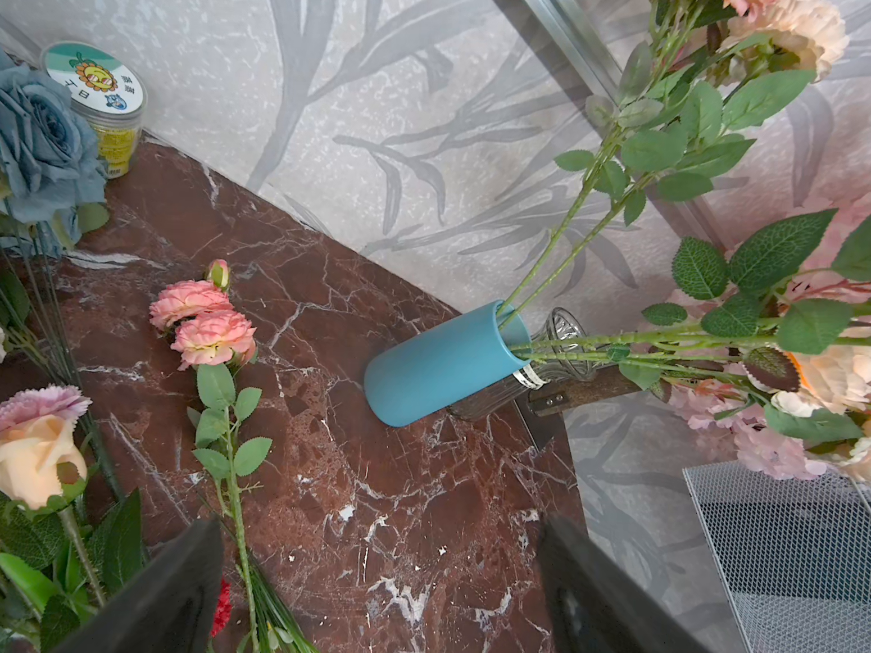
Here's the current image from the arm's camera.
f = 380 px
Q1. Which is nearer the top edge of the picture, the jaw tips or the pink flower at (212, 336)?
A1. the pink flower at (212, 336)

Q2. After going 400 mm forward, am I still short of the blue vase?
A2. no

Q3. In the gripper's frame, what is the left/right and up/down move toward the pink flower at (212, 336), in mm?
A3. left: 156 / down: 82

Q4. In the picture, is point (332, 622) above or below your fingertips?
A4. below

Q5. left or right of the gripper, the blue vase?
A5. right

